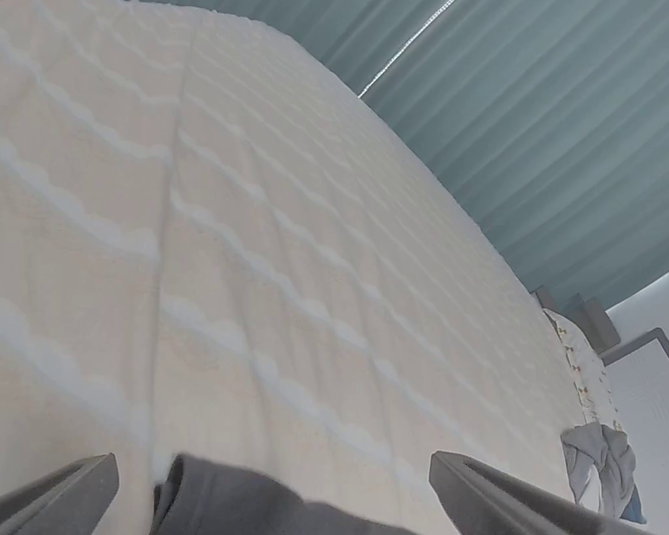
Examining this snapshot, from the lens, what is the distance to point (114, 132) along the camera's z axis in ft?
0.704

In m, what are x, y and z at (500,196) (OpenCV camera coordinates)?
(0.771, -0.329, 1.525)

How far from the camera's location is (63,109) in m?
0.189

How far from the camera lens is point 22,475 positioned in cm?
7.6

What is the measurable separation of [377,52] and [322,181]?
1.194 meters

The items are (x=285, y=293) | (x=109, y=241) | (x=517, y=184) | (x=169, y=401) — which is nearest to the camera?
(x=169, y=401)

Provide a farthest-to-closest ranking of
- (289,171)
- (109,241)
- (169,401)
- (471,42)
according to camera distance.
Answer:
(471,42) → (289,171) → (109,241) → (169,401)

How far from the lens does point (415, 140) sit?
4.781 feet

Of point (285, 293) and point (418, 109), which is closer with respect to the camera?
point (285, 293)

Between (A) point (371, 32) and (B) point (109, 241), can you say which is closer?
(B) point (109, 241)

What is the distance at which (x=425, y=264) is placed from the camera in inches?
20.57

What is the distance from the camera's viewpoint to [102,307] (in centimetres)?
14.0

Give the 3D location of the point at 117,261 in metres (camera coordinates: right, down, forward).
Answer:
(-0.116, -0.005, 0.160)

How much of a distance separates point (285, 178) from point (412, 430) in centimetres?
27.6

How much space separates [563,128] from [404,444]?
5.336 feet

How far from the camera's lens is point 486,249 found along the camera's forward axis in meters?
1.080

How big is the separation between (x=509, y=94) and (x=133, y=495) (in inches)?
65.94

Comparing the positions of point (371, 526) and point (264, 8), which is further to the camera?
point (264, 8)

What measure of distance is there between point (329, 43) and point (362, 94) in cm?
25.7

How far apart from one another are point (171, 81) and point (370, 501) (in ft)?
1.380

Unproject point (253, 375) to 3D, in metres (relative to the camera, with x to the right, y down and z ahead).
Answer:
(-0.045, 0.062, 0.185)

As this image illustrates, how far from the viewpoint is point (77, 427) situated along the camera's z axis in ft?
0.335

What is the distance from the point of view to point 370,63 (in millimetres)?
1329
